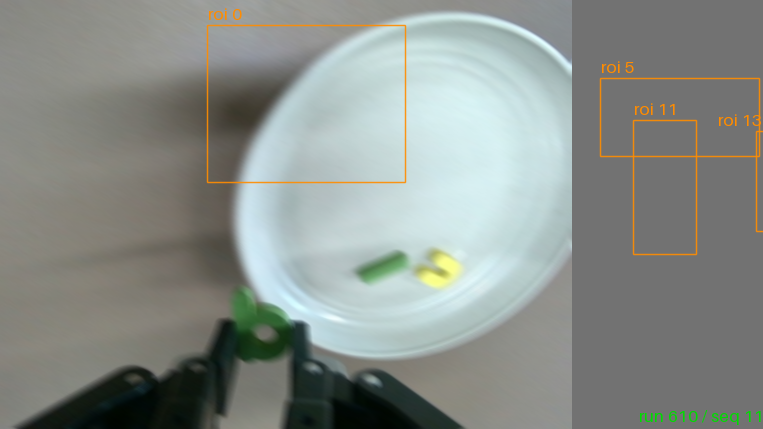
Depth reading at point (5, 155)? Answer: 7.1in
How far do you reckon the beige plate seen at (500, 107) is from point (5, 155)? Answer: 10.4in
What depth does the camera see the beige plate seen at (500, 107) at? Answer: 7.3in
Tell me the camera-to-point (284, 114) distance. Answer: 6.5in
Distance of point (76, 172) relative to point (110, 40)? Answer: 2.8in
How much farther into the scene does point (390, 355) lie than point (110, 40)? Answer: 2.5in
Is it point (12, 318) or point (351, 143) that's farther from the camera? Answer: point (12, 318)
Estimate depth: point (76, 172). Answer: 7.4in
